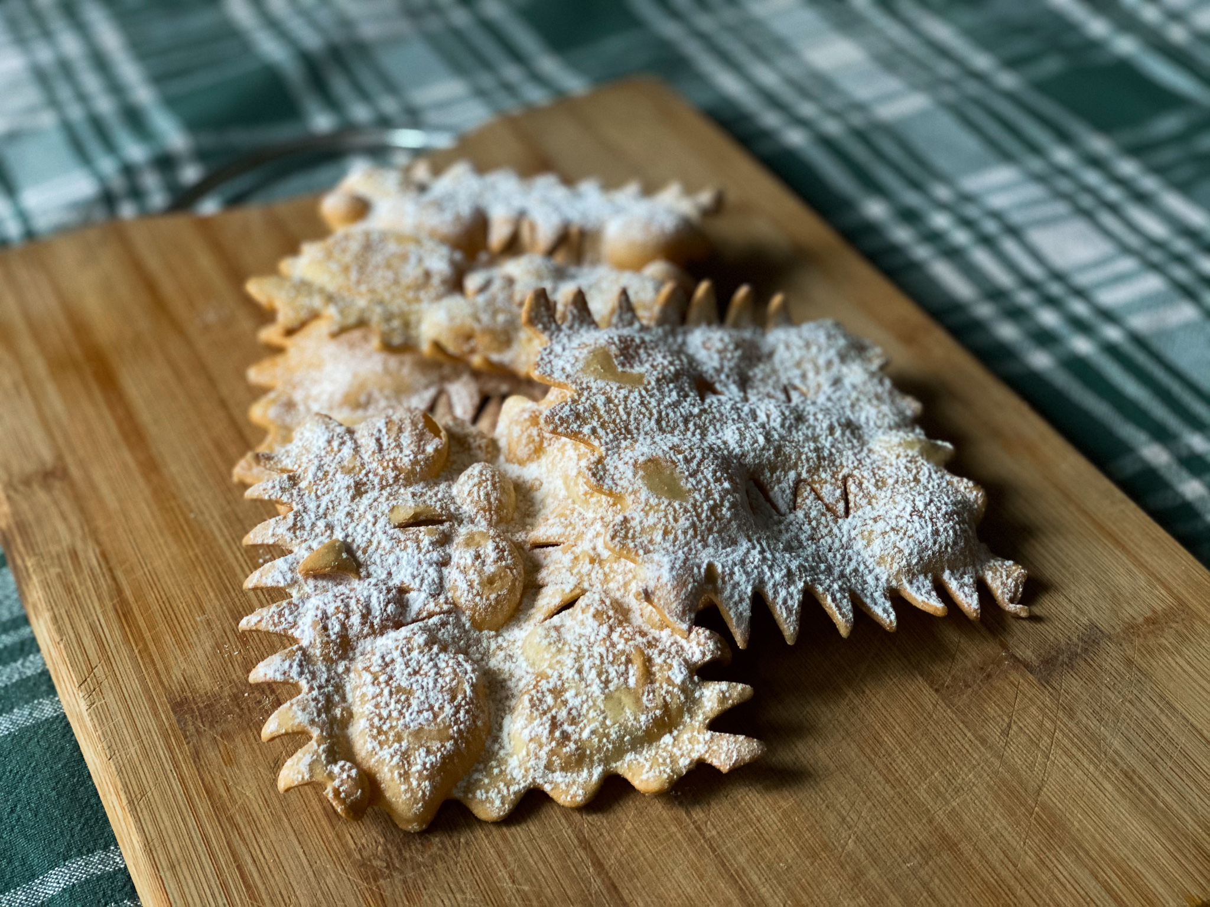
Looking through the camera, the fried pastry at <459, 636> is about 280 mm away.
